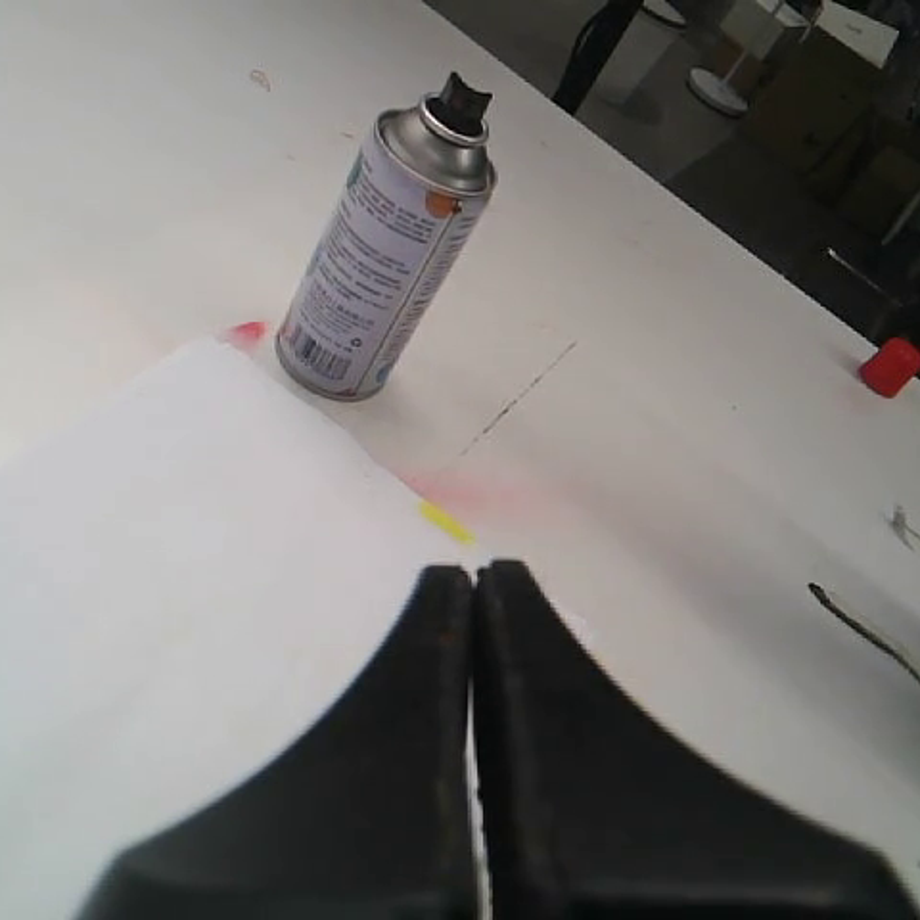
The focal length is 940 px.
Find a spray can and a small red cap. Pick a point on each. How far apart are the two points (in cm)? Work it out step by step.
Spray can: at (384, 253), depth ≈ 40.3 cm
Small red cap: at (890, 367), depth ≈ 74.1 cm
Gap across the image ≈ 36.7 cm
Depth gap = 74.1 − 40.3 = 33.8 cm
Straight-line distance = √(gap across the image² + depth gap²) = √(36.7² + 33.8²) = 49.9 cm
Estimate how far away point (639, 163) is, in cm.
293.2
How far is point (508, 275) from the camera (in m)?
0.620
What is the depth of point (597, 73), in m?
1.109
